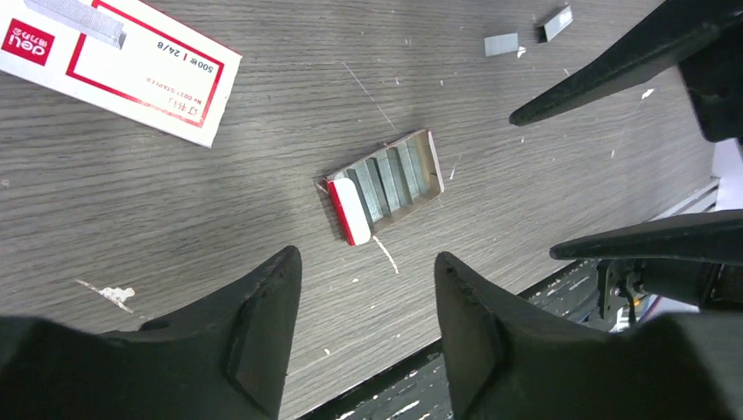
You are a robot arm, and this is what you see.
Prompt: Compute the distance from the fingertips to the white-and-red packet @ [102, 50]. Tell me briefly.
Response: Roughly 4.5 inches.

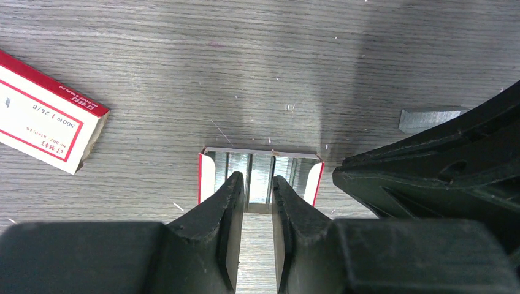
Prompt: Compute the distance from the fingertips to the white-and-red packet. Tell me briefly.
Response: Roughly 4.2 inches.

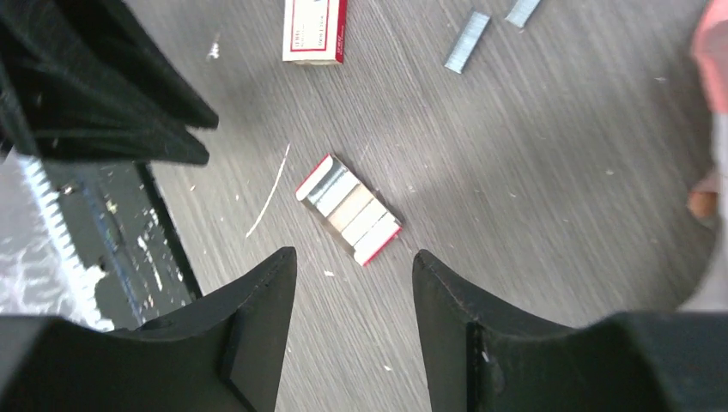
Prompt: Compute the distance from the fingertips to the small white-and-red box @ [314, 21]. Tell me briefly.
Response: Roughly 6.7 inches.

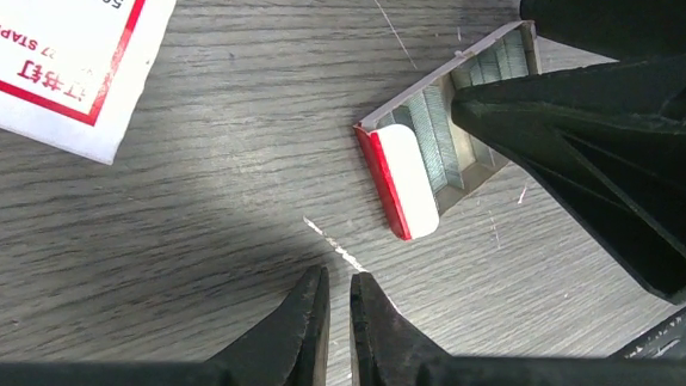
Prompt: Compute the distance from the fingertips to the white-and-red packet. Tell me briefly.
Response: Roughly 3.9 inches.

